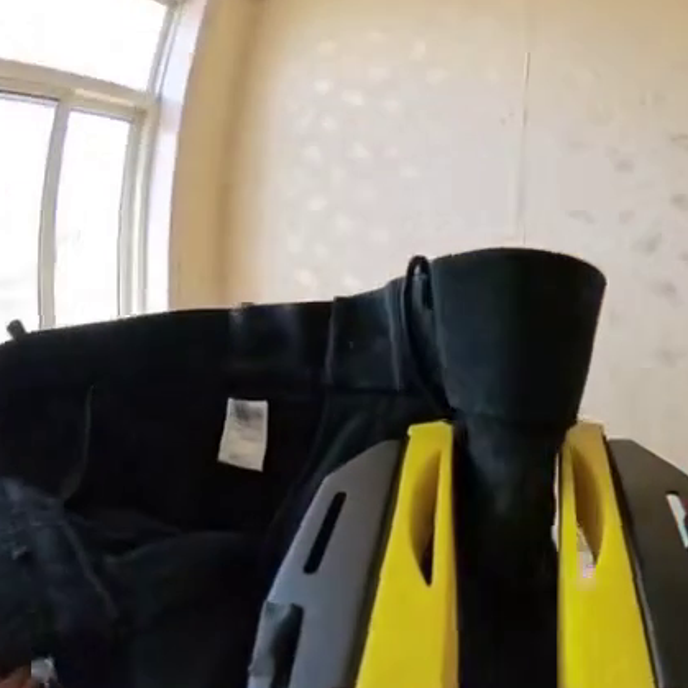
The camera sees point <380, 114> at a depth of 1.7 m.
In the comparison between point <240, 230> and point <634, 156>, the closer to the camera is point <634, 156>.
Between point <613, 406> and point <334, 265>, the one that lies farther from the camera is point <334, 265>.
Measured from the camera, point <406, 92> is 1.6 m away.
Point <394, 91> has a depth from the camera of 1.7 m.
